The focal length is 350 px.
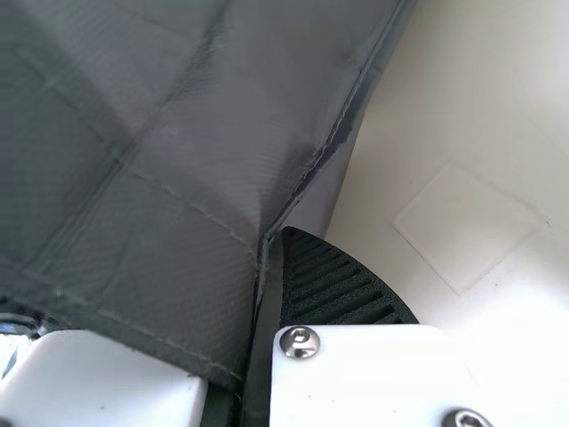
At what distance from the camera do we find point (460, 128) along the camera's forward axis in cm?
21.0

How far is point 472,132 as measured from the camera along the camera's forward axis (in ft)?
0.665

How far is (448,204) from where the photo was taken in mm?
197

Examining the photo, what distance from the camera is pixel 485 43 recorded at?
0.721 ft

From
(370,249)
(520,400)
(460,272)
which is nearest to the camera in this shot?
(520,400)

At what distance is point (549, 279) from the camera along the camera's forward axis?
149 mm

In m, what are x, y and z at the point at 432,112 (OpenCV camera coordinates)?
(0.098, -0.066, 0.230)

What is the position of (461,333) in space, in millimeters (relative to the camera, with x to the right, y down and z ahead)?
(85, 58, 166)

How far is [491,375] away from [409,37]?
24.4cm

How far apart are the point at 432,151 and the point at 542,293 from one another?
10.2 cm

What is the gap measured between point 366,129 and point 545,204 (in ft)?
0.449

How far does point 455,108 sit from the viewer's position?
0.714 ft

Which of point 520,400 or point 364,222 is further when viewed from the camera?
point 364,222

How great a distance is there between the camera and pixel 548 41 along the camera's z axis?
0.191m

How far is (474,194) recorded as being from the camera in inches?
7.41

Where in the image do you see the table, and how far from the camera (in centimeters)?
(524, 311), 15.1 centimeters

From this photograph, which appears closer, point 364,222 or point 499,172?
point 499,172

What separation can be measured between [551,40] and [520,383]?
178 millimetres
